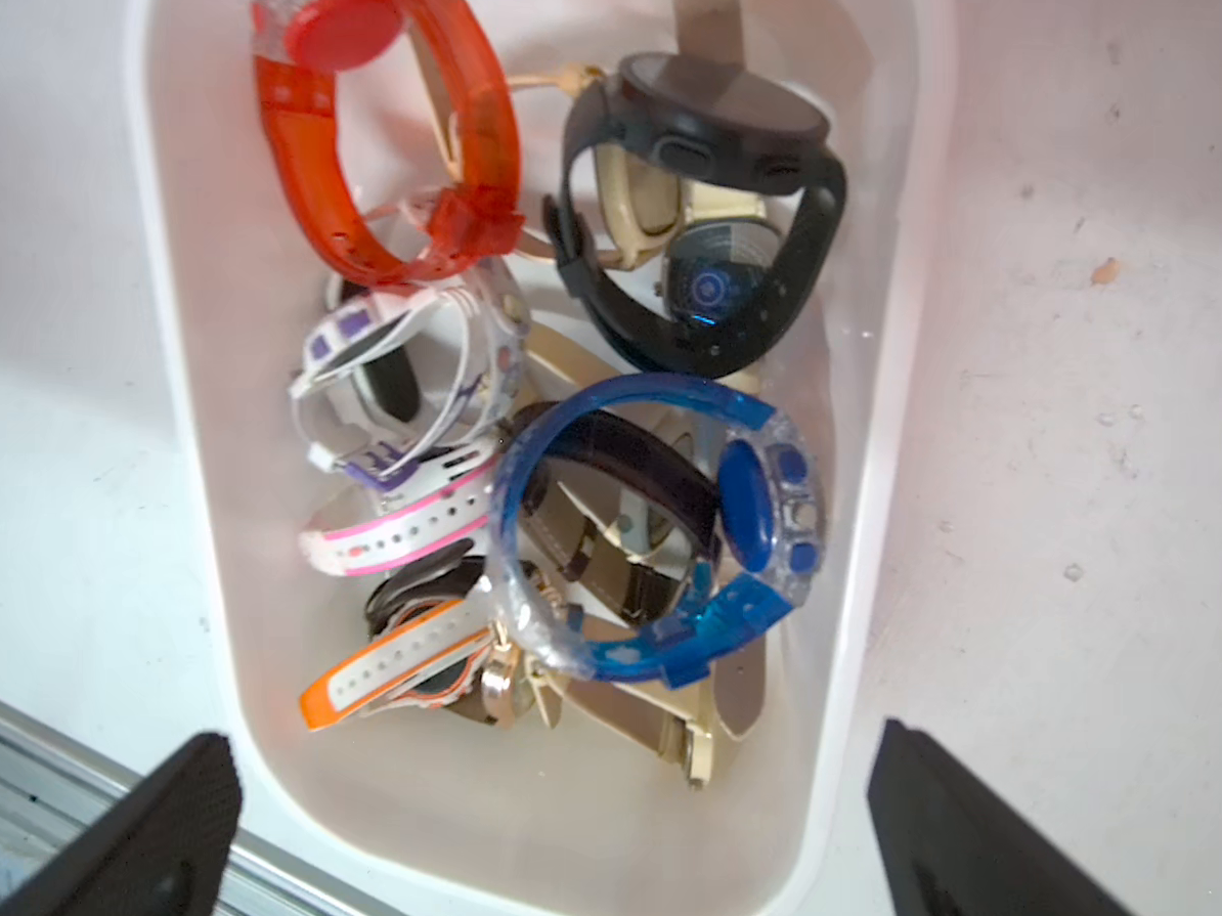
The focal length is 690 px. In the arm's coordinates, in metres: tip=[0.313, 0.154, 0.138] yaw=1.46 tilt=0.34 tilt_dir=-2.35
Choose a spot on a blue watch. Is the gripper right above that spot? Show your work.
Blue watch: at (771, 510)
Where the gripper would land: (660, 510)
Gap right in the image ≈ 0.025 m
Gap up in the image ≈ 0.008 m
Image right, in the arm's axes = (cos(yaw), sin(yaw)) = (cos(1.46), sin(1.46)) = (0.111, 0.994)
Image up, in the arm's axes = (-sin(yaw), cos(yaw)) = (-0.994, 0.111)
Move = gap right × image right + gap up × image up = 0.025 × (0.111, 0.994) + 0.008 × (-0.994, 0.111) = (-0.005, 0.026) m
Target = tip + move = (0.313, 0.154) + (-0.005, 0.026) = (0.308, 0.180) m
Length of the move = √((-0.005)² + 0.026²) = 0.026 m
Lined up (within 0.02 m)? 0.026 ≥ 0.02, so no
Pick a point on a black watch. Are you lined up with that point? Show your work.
Black watch: at (702, 117)
Where the gripper would land: (660, 510)
Gap right in the image ≈ 0.007 m
Gap up in the image ≈ 0.084 m
Image right, in the arm's axes = (cos(yaw), sin(yaw)) = (cos(1.46), sin(1.46)) = (0.111, 0.994)
Image up, in the arm's axes = (-sin(yaw), cos(yaw)) = (-0.994, 0.111)
Move = gap right × image right + gap up × image up = 0.007 × (0.111, 0.994) + 0.084 × (-0.994, 0.111) = (-0.083, 0.016) m
Target = tip + move = (0.313, 0.154) + (-0.083, 0.016) = (0.230, 0.170) m
Length of the move = √((-0.083)² + 0.016²) = 0.085 m
Lined up (within 0.02 m)? 0.085 ≥ 0.02, so no
